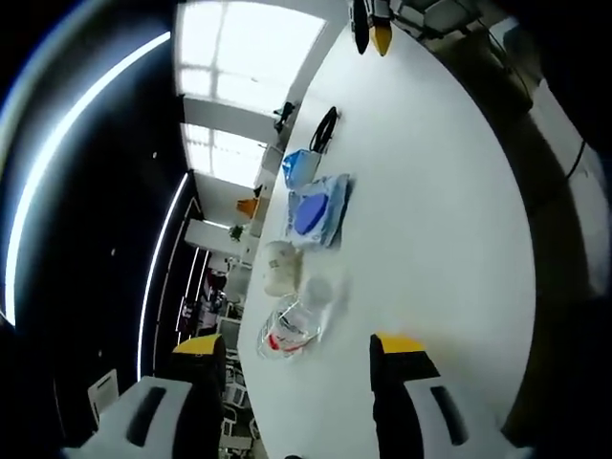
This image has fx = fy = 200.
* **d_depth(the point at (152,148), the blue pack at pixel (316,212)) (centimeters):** 221.9
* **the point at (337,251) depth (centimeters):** 25.7
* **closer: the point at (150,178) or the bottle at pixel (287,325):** bottle at pixel (287,325)
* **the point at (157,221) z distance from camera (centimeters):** 362.6
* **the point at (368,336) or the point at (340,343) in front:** point at (368,336)
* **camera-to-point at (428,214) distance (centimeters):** 13.0
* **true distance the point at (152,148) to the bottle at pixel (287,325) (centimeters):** 390.1
